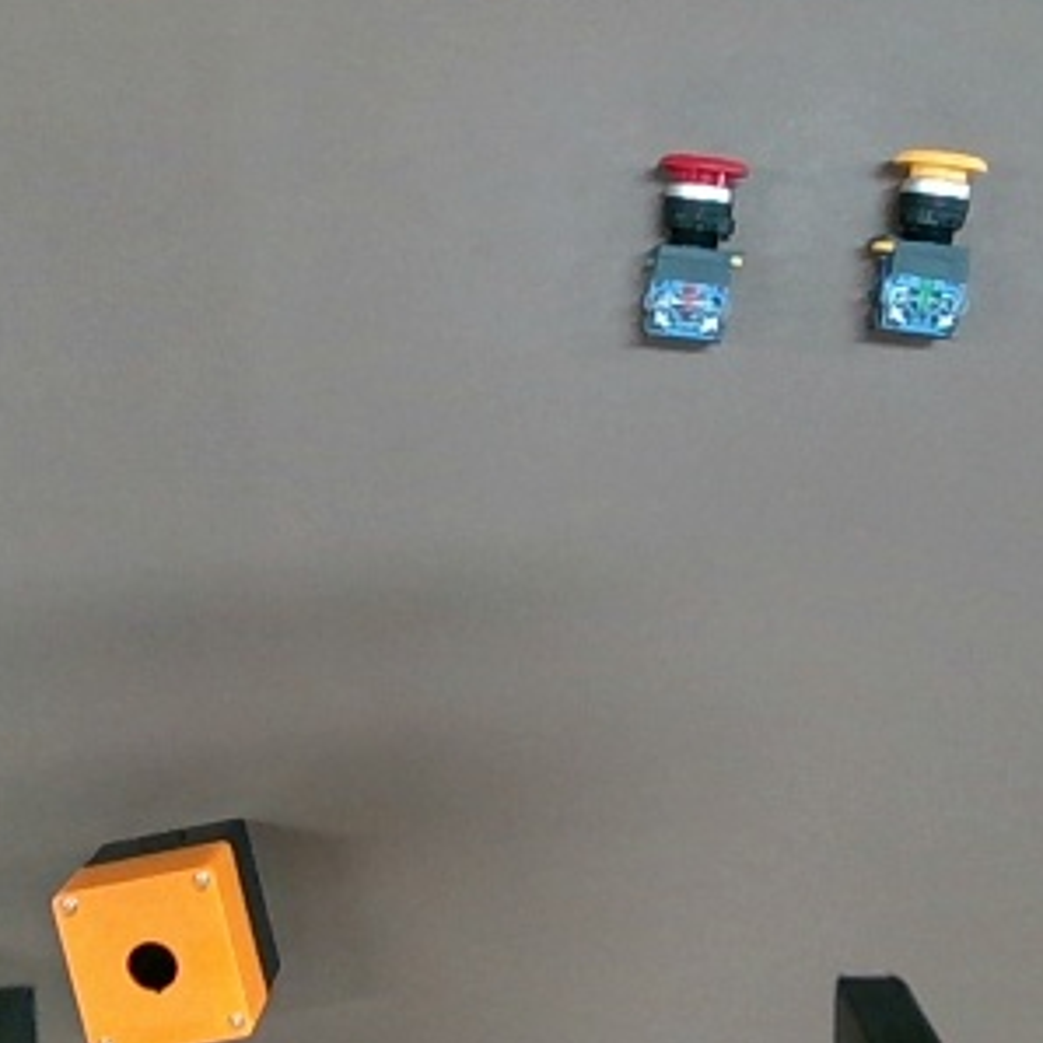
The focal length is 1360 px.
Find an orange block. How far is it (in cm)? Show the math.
Position in the image: (162, 918)
Endpoints: (68, 966), (266, 921)
Size in pixels = √((266 − 68)² + (966 − 921)²) = 203 px
True size ≈ 8.5 cm
Depth = focal length × true size ÷ size in pixels = 1360 × 8.5 ÷ 203 = 56.9 cm
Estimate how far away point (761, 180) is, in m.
0.591
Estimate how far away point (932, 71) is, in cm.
58.4
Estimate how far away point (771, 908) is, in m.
0.628
